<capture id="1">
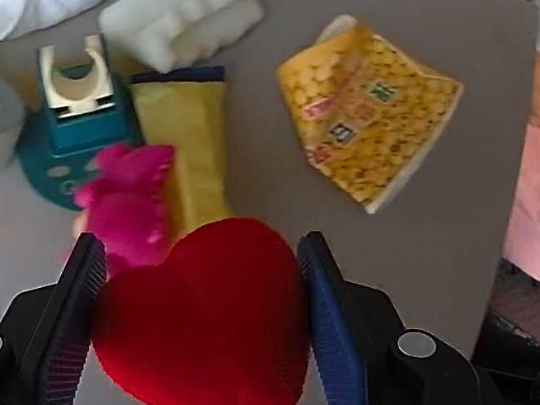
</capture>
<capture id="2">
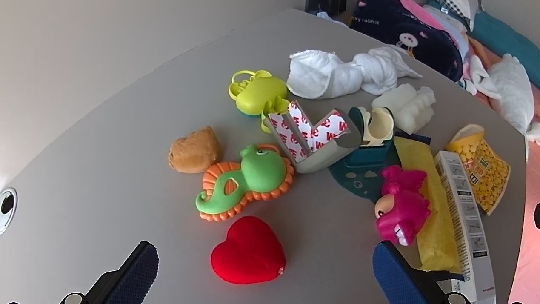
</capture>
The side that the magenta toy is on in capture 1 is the left.
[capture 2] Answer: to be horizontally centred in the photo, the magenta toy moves left.
